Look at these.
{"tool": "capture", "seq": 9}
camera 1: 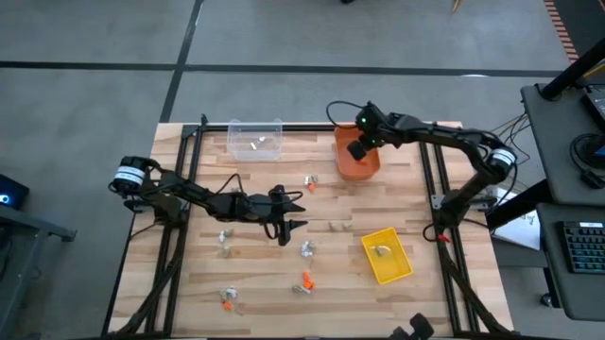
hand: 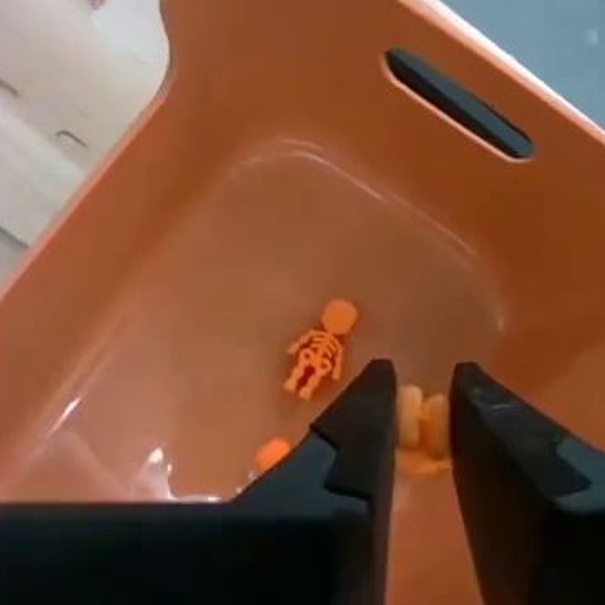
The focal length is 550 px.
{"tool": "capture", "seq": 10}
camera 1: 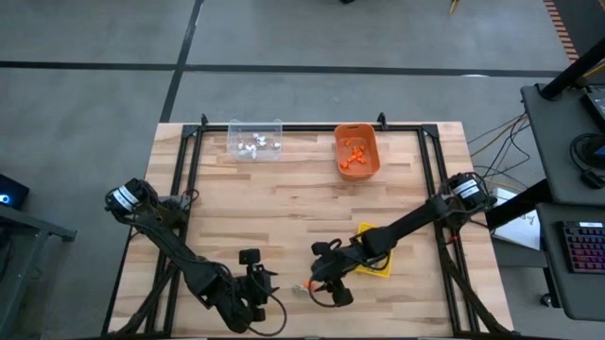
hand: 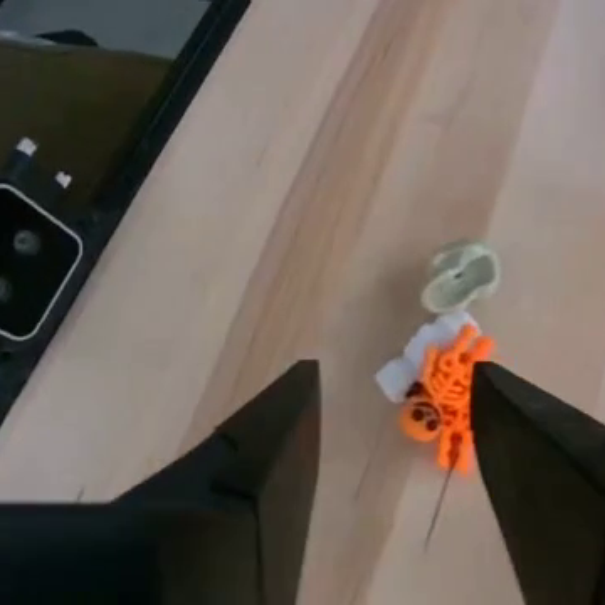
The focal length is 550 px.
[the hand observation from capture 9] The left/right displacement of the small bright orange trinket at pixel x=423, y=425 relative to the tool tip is 0.2cm left.
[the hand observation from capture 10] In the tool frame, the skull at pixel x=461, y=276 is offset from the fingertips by 2.2cm right, 0.3cm up and 6.6cm forward.
